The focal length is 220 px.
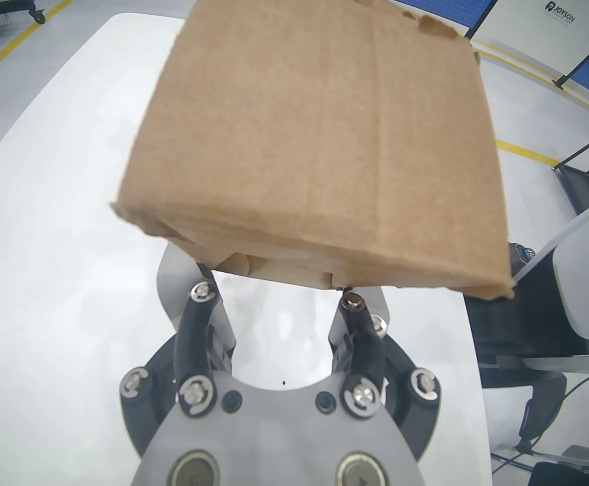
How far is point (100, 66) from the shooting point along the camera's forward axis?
30.9 cm

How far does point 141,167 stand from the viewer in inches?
1.68

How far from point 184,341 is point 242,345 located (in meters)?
0.14

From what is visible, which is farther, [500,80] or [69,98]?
[500,80]

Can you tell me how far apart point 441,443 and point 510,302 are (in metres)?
0.54

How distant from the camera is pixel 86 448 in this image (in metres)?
0.15

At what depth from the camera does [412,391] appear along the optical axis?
0.07m

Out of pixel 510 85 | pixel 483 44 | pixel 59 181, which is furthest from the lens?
pixel 483 44

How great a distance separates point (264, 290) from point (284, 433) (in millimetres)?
171

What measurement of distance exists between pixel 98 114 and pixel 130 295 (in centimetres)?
25.3

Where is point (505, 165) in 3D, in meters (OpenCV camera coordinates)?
(1.452, -0.526, 1.326)

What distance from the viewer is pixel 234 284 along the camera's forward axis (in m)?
0.22

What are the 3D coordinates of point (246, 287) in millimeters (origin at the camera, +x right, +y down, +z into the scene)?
(-35, 40, 220)

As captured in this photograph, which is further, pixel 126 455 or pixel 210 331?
pixel 126 455

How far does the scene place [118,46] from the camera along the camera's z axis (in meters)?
0.33

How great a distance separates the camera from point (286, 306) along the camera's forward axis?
0.22 metres

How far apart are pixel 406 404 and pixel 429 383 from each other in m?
0.01

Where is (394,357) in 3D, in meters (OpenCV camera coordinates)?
(0.042, 0.041, 0.081)

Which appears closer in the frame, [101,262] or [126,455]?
[126,455]

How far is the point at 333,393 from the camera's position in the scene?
60 millimetres

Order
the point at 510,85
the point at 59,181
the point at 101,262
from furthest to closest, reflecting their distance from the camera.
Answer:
the point at 510,85 → the point at 59,181 → the point at 101,262

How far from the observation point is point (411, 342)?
227 mm

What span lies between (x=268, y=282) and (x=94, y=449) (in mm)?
190
